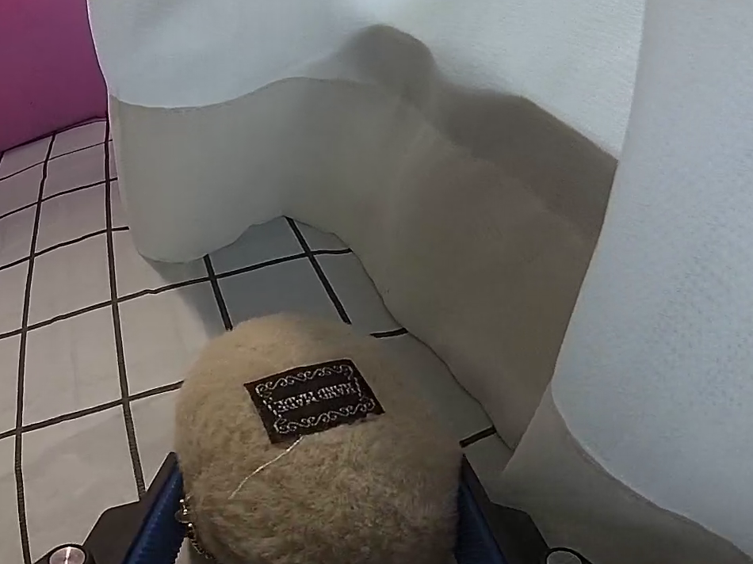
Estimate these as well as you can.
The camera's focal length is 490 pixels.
Quick question, how long is the black label located at (314, 402)? (in mm) Reply in plain English.

25 mm or so.

Camera distance of the fuzzy beige pouch located at (318, 470)? (in mm) Reply in plain English.

Roughly 95 mm.

what depth is the black label located at (314, 402) at
(in mm) Reply in plain English.

Roughly 104 mm.

